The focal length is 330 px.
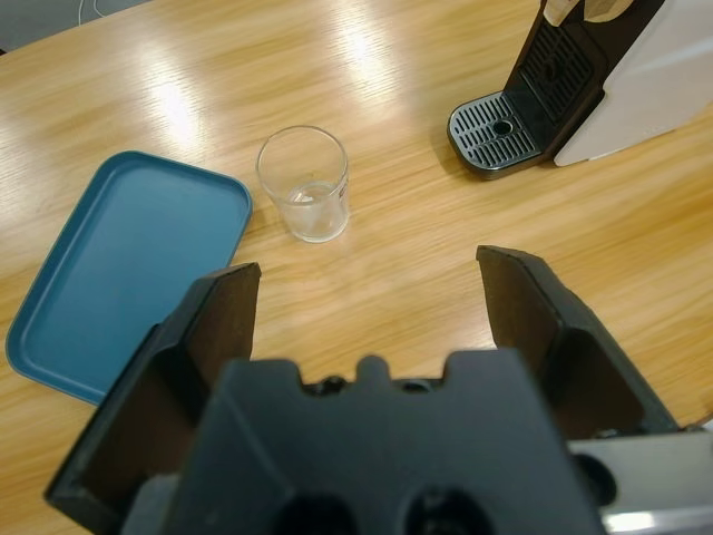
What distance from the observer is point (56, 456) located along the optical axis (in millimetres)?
281

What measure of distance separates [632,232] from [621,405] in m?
0.359

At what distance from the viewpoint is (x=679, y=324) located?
310 mm

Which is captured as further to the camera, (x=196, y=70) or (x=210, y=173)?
(x=196, y=70)

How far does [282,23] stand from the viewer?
1.329 ft

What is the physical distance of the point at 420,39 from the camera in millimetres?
399

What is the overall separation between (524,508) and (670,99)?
16.06 inches

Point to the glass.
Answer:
(303, 197)

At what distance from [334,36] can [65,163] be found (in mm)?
341

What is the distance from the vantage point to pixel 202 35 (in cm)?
40.0

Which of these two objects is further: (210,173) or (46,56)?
(46,56)

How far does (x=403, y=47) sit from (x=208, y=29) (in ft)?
0.790

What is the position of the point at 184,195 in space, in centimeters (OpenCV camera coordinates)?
(-18.7, -9.7, 34.4)

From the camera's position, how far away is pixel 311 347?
307 millimetres

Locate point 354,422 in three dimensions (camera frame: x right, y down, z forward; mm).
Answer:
(-1, 20, 48)

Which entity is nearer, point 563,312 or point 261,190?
point 563,312

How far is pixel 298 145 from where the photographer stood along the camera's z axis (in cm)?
29.1

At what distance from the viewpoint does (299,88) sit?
0.380 metres
